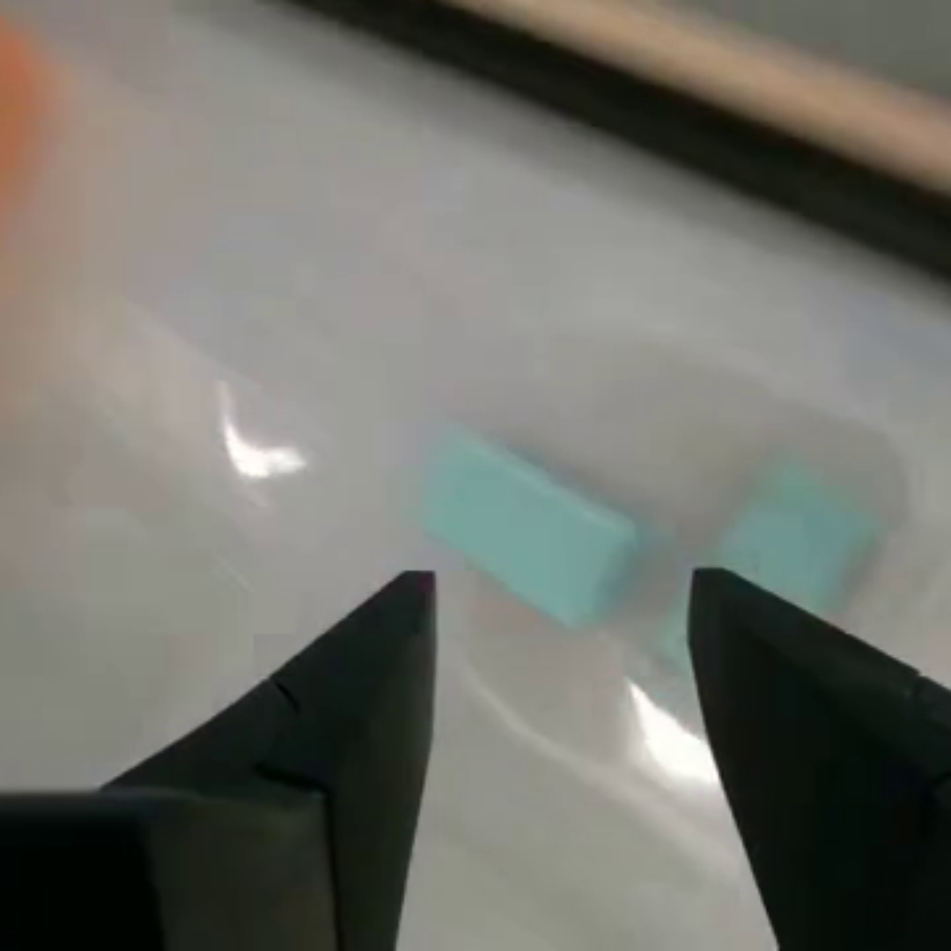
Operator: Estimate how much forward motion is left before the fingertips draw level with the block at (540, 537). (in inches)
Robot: 4.6 in in the pointing direction.
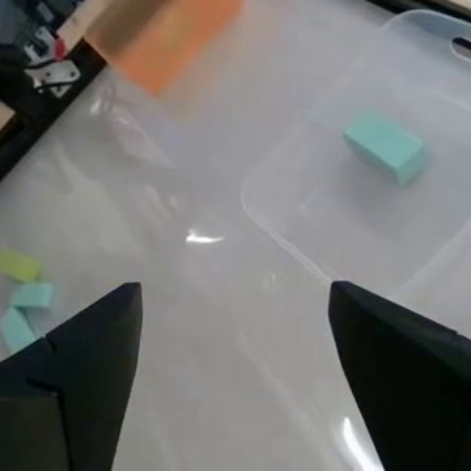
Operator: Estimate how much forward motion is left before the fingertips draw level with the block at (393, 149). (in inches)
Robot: 9.2 in in the pointing direction.
